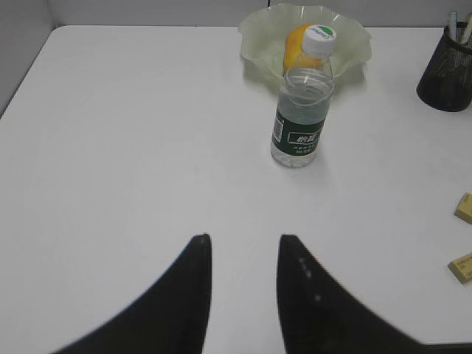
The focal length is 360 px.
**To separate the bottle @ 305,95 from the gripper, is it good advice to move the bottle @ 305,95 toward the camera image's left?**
no

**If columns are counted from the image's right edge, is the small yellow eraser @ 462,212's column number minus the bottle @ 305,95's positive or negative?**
negative

